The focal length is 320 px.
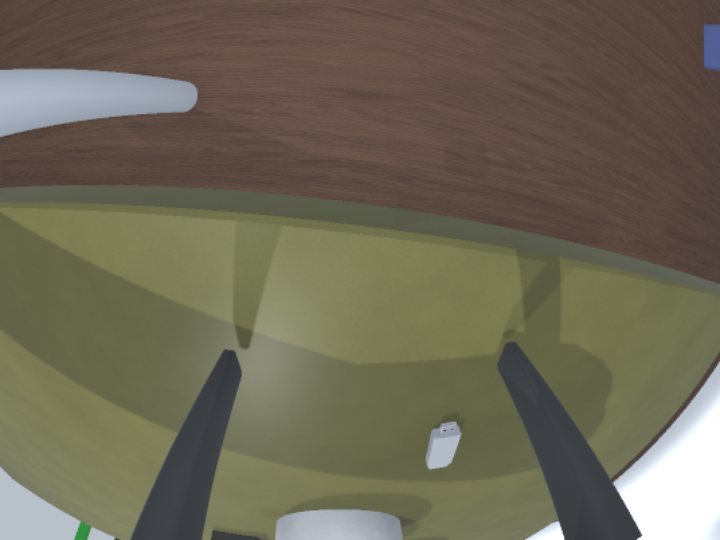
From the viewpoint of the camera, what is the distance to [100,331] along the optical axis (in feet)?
0.338

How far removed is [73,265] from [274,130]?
78.3 cm

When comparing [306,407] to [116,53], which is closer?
[306,407]

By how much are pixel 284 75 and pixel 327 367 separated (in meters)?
0.821

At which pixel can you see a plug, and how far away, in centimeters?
[442, 445], 13.7 centimeters

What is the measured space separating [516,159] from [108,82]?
102.5 centimetres

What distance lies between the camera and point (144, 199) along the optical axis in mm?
89

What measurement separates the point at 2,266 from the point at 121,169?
37.05 inches

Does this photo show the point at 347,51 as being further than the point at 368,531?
Yes

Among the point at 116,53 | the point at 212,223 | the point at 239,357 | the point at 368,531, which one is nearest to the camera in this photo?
the point at 212,223

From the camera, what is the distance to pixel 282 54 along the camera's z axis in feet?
2.205

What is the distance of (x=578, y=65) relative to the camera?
687 mm

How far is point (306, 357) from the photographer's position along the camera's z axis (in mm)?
112

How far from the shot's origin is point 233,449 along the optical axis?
0.143 metres

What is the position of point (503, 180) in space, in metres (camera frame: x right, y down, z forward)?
(0.436, -0.271, 0.866)

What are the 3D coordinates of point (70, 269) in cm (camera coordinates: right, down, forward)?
(-11.6, 0.0, 8.9)

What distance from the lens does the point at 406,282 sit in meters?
0.100

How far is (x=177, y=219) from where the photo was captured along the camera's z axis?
8.5 cm
